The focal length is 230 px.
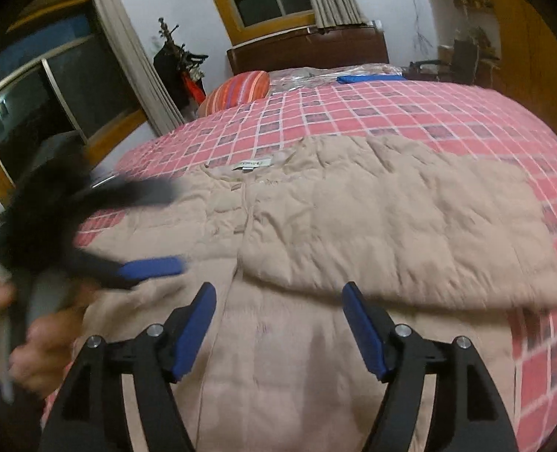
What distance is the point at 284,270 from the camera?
0.531 feet

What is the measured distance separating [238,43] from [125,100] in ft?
4.982

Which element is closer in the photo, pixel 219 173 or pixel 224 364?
pixel 224 364

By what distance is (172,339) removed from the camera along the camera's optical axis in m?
0.072

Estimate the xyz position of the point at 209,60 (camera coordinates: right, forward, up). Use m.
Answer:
(-0.862, 2.185, 2.084)

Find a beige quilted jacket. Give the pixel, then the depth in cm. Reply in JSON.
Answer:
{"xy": [352, 217], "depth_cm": 17.3}

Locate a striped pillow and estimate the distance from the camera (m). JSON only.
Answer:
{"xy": [238, 90], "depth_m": 1.230}

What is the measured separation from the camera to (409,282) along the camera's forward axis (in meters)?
0.121

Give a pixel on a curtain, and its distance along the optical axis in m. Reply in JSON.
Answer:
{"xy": [138, 62], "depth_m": 1.305}

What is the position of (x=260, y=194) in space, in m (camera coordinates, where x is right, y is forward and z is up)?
(-0.019, 0.229, 0.033)

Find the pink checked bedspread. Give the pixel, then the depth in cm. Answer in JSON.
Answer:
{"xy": [426, 110], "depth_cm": 30.8}

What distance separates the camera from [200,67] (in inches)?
88.01

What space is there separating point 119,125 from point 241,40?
174.9cm

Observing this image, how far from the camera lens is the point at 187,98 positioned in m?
2.002

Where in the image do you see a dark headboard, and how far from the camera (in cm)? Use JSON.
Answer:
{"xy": [308, 47], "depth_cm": 190.5}

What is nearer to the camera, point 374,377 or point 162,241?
point 374,377

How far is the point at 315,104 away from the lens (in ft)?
1.419

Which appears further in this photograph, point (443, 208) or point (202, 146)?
point (202, 146)

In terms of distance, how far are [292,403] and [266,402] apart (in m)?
0.018

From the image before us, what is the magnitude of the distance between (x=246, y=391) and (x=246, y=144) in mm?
365

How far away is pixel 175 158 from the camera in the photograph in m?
0.464

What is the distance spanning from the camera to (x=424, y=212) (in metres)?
0.149
